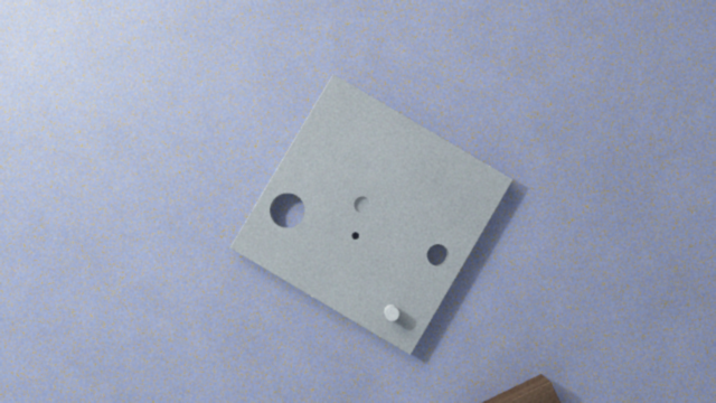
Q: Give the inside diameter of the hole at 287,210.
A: 2.7cm
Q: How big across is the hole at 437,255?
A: 1.7cm
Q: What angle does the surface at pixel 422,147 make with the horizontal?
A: 0°
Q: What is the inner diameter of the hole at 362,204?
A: 1.3cm
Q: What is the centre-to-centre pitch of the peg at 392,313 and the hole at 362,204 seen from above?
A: 8.5cm
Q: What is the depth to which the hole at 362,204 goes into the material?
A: 0.3cm
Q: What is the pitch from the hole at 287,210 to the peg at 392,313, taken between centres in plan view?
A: 11.2cm
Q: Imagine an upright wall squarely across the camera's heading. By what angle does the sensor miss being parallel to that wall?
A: 89°
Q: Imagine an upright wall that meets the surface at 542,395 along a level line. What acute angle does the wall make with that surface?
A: 90°
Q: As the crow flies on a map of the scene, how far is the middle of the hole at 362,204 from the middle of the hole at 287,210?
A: 5.8cm
